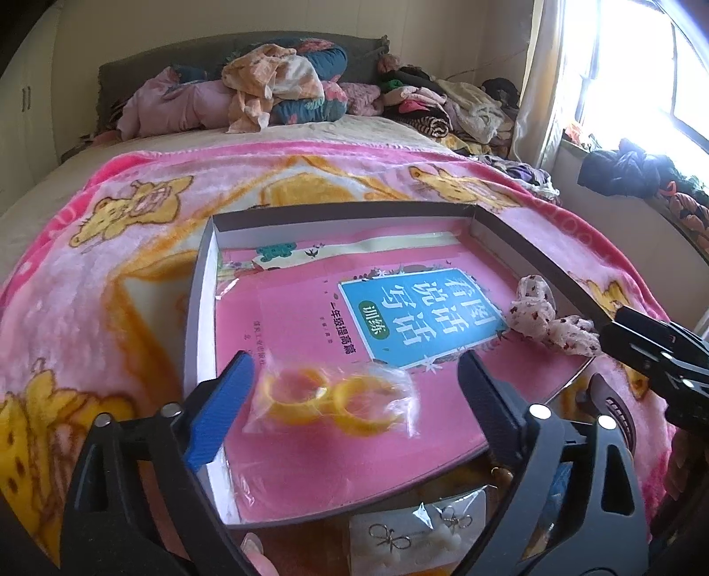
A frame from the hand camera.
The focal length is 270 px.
What depth would a depth sensor at the camera report for the shallow grey box at (x=202, y=288)?
1: 0.153 meters 2: 0.323 meters
Answer: 1
how far is it the shallow grey box at (x=202, y=288) to the pink book at (x=355, y=337)
1: 0.028 meters 2: 0.103 meters 3: 0.015 meters 4: 0.054 meters
Answer: 2
I need the actual distance from the pink spotted fabric bow at (x=550, y=317) to the point at (x=257, y=183), not the on-screen one.
1: 0.387 meters 2: 0.181 meters
Answer: 1
Which is nearer to the camera, would you say: the pink spotted fabric bow at (x=550, y=317) or the point at (x=339, y=457)?
1: the point at (x=339, y=457) 2: the pink spotted fabric bow at (x=550, y=317)
Answer: 1
Compute the norm of the vector from the point at (x=488, y=126) to the point at (x=339, y=457).
1: 0.812 meters 2: 8.393 meters 3: 1.769 meters 4: 3.853 meters
Answer: 3
